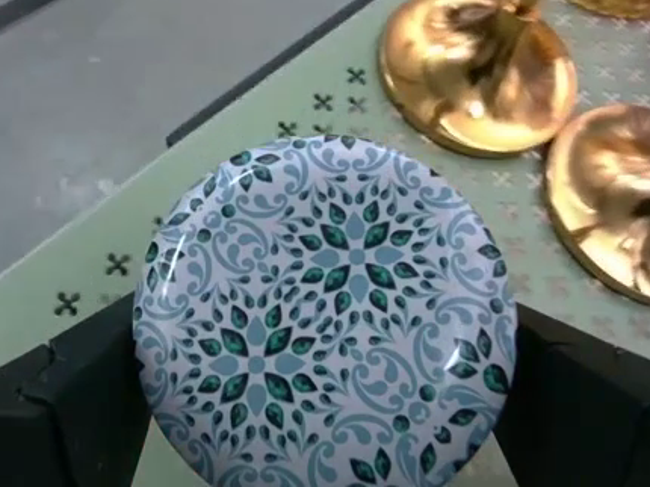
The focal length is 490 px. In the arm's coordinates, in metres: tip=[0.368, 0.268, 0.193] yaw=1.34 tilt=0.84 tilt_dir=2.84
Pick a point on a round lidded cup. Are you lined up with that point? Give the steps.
Round lidded cup: at (325, 313)
Spot straight below the gripper: (315, 304)
Gap right in the picture ~ -0.003 m
Gap up in the picture ~ -0.012 m
Picture right, in the arm's axes = (cos(yaw), sin(yaw)) = (cos(1.34), sin(1.34)) = (0.229, 0.973)
Picture up, in the arm's axes = (-sin(yaw), cos(yaw)) = (-0.973, 0.229)
Move = gap right * picture right + gap up * picture up = -0.003 * (0.229, 0.973) + (-0.012) * (-0.973, 0.229) = (0.011, -0.006) m
New position = tip + move = (0.368, 0.268) + (0.011, -0.006) = (0.379, 0.262) m
Length of the move = sqrt(0.011**2 + (-0.006)**2) = 0.013 m
Lined up (within 0.02 m)? 0.013 < 0.02, so yes
